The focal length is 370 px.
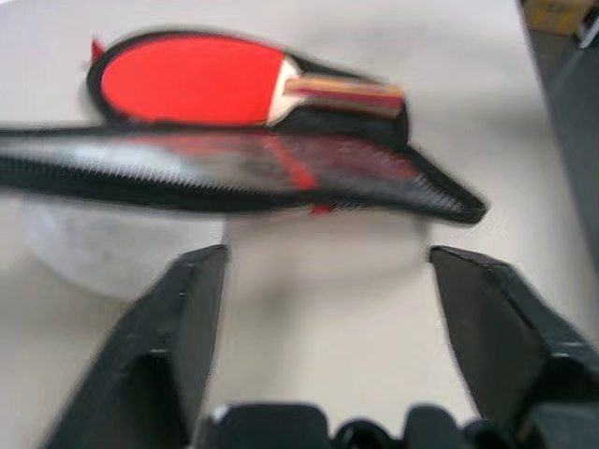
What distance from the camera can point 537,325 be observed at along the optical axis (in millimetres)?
63

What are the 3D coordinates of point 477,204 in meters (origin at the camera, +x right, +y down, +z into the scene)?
(0.104, -0.013, 0.213)

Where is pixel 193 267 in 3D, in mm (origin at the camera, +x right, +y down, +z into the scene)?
(-22, 9, 78)

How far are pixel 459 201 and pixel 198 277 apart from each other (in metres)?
0.175

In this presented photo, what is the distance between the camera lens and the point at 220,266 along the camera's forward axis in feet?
0.317

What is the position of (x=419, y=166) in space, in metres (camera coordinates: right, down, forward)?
(0.080, -0.040, 0.245)

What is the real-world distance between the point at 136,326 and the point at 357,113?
0.932 ft

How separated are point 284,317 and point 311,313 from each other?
0.014 m

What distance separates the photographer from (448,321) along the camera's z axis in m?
0.093

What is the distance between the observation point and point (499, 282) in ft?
0.235

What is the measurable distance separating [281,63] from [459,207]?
0.778 feet

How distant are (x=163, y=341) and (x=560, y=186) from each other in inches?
13.01

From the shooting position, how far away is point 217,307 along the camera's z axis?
0.089 m

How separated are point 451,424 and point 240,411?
3.3cm

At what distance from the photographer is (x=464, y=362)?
0.082 meters

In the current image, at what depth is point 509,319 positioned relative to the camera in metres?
0.067

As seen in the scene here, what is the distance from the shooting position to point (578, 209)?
276mm

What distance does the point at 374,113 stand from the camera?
30.9 cm
